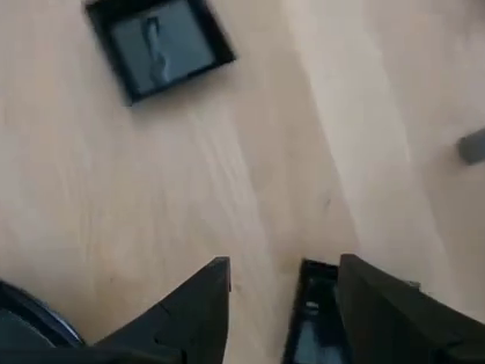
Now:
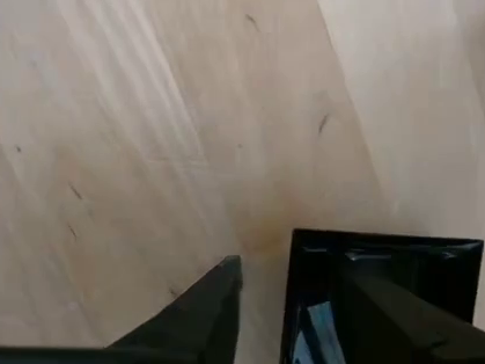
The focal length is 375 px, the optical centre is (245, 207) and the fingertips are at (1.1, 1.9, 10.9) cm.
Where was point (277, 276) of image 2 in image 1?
[292, 287]
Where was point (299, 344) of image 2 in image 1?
[305, 328]
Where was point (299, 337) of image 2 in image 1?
[303, 325]
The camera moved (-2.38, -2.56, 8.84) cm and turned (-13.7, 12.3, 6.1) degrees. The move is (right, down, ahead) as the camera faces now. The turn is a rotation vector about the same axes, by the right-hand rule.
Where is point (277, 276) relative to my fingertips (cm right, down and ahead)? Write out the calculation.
Match in image 1: (292, 287)
Lens distortion: small
Corrected for the turn = (292, 287) rotated by (13.7, -12.3, -6.1) degrees = (214, 195)
Disparity in y = 195 - 276 = -81 px
Pixels from centre = 195 - 207 = -12 px
Depth = (focal length · move down - pixels from centre · move ahead) / disparity = (375 · (-2.56) - (-12) · 8.84) / (-81) = (-960 - (-106.08)) / (-81) = -853.92 / (-81) = 10.5 cm
Right of the camera = (x - centre x) · depth / focal length = (277 - 245) · 10.5 / 375 = 0.9 cm
Down from the camera = (y - centre y) · depth / focal length = (276 - 207) · 10.5 / 375 = 1.9 cm
From the fingertips = (right, down, depth) - fingertips = (0.9, 1.9, 10.5) - (1.1, 1.9, 10.9) = (-0.2, 0.0, -0.4) cm
Would closing now pinch that exact spot? yes
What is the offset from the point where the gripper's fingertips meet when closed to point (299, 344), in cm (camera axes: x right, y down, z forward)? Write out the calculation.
Match in image 1: (305, 328)
Lens distortion: small
Corrected for the turn = (305, 328) rotated by (13.7, -12.3, -6.1) degrees = (230, 231)
Disparity in y = 231 - 344 = -113 px
Pixels from centre = 231 - 207 = 24 px
Depth = (focal length · move down - pixels from centre · move ahead) / disparity = (375 · (-2.56) - 24 · 8.84) / (-113) = (-960 - 212.16) / (-113) = -1172.16 / (-113) = 10.4 cm
Right of the camera = (x - centre x) · depth / focal length = (299 - 245) · 10.4 / 375 = 1.5 cm
Down from the camera = (y - centre y) · depth / focal length = (344 - 207) · 10.4 / 375 = 3.8 cm
From the fingertips = (right, down, depth) - fingertips = (1.5, 3.8, 10.4) - (1.1, 1.9, 10.9) = (0.4, 1.9, -0.5) cm
Would closing now pinch that exact spot? maybe
